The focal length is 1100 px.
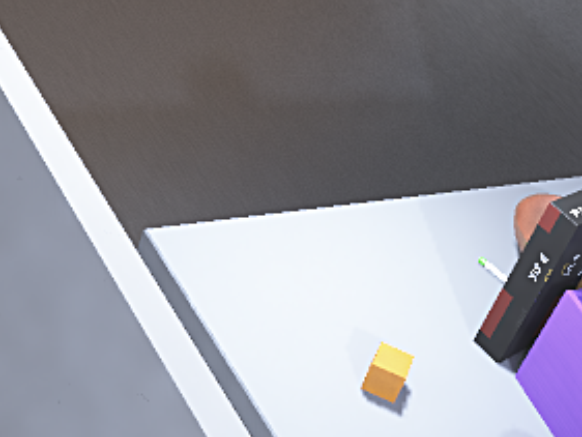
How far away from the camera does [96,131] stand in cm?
222.2

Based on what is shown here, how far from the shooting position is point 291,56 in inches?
105.34

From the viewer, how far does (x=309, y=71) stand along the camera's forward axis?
2.650 metres

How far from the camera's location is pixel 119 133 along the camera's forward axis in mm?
2239

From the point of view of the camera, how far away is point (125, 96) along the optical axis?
234.3cm
